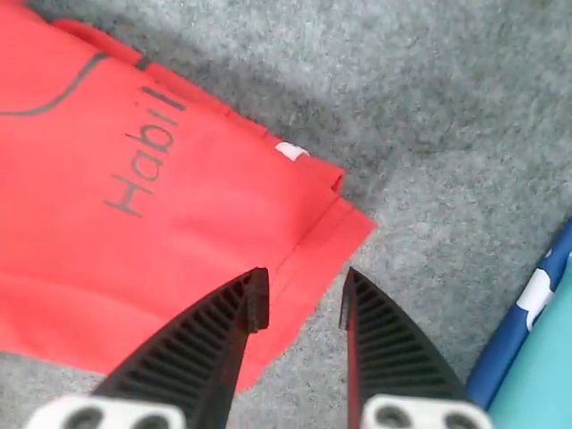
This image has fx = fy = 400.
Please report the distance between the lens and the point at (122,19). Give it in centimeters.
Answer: 16.5cm
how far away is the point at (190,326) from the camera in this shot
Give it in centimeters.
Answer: 10.1cm
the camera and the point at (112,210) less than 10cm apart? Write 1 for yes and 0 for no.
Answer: 0
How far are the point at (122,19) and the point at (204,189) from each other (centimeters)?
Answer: 7.6cm
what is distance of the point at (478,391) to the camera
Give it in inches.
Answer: 8.5in
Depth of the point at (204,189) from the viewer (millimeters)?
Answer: 173mm
